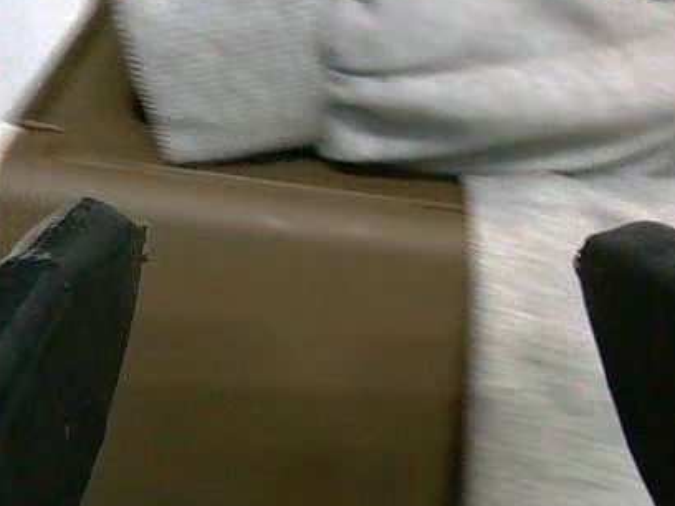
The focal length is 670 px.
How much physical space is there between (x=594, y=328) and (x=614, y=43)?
0.09m

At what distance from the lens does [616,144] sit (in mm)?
170

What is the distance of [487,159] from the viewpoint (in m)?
0.17

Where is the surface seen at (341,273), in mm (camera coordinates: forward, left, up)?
(166, -1, -5)

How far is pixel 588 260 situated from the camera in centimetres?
10.3

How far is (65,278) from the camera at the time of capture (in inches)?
2.81

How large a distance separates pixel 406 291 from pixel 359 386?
29 millimetres

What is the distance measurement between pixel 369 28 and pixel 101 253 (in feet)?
0.27

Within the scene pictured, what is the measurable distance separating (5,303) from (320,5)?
0.303 feet

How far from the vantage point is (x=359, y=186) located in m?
0.17

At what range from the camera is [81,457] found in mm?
78

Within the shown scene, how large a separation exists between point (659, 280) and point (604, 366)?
0.069 feet

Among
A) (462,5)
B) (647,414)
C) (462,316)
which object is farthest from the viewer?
(462,316)

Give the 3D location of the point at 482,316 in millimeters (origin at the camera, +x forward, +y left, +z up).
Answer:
(164, -34, -15)

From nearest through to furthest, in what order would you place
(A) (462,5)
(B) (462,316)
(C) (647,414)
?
1. (C) (647,414)
2. (A) (462,5)
3. (B) (462,316)

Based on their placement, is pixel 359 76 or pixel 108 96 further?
pixel 108 96

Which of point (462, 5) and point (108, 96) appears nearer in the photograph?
point (462, 5)

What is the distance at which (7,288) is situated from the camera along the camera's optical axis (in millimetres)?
68

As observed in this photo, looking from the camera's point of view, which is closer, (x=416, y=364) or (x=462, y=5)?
(x=462, y=5)

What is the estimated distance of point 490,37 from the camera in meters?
0.15

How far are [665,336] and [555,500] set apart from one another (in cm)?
9.9

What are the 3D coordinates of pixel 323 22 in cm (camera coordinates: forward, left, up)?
(13.5, 0.3, 4.7)

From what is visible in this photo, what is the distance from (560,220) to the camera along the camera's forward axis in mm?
165
